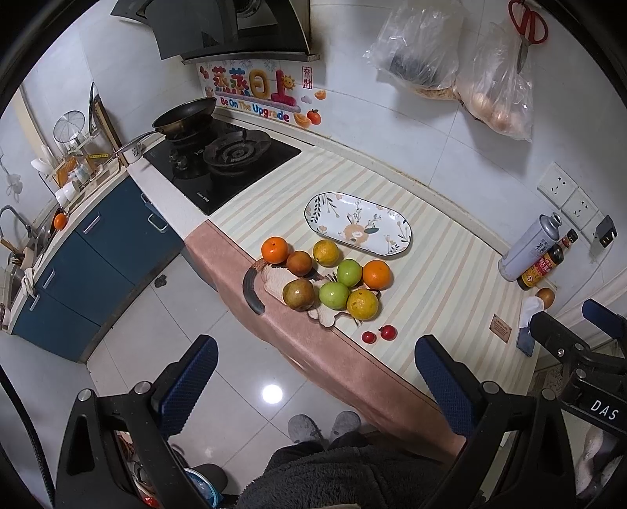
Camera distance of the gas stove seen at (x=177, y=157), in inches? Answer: That's 29.7 in.
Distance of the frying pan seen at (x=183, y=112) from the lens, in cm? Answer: The frying pan seen at (x=183, y=112) sits about 87.0 cm away.
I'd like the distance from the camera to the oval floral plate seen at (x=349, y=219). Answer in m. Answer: Around 0.618 m.
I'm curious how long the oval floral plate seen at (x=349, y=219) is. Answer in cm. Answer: 28.2 cm, roughly.
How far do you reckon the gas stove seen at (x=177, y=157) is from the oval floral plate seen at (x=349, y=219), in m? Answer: I'd say 0.706 m.
